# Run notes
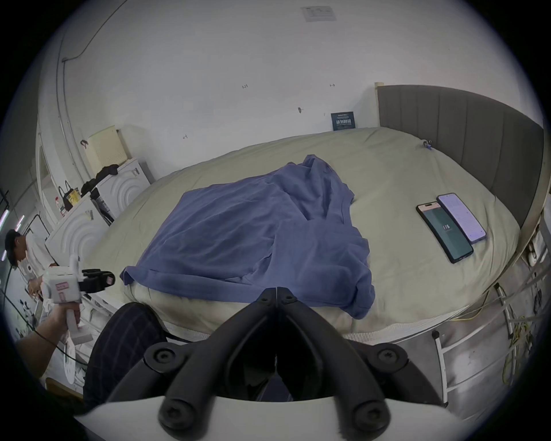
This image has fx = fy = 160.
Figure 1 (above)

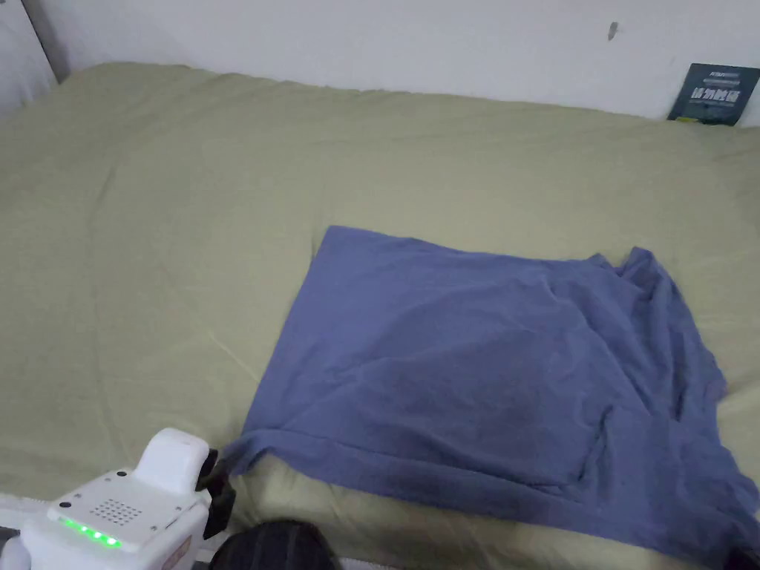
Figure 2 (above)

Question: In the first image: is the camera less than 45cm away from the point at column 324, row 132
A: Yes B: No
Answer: B

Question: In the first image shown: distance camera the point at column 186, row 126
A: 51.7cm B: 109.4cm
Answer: B

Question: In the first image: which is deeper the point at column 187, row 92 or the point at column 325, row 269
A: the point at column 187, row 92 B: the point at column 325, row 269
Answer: A

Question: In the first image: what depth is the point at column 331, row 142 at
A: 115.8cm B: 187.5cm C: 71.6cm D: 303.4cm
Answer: C

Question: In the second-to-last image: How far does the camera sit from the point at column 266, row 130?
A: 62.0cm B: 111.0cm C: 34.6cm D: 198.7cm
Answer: B

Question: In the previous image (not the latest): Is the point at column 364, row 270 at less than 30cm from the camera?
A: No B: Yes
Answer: B

